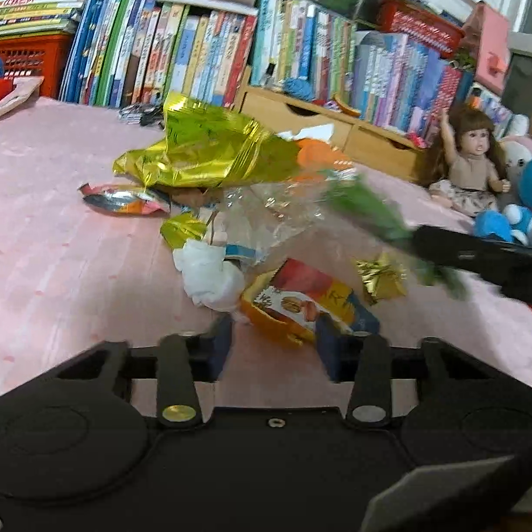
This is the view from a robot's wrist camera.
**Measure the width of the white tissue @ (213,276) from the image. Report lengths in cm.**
3.3 centimetres

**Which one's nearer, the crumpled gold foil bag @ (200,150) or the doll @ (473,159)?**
The crumpled gold foil bag

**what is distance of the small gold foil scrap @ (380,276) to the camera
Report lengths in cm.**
23.7 centimetres

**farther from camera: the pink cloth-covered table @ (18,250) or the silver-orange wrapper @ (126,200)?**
The silver-orange wrapper

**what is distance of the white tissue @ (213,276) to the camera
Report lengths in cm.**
18.8 centimetres

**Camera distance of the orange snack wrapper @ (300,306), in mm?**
183 millimetres

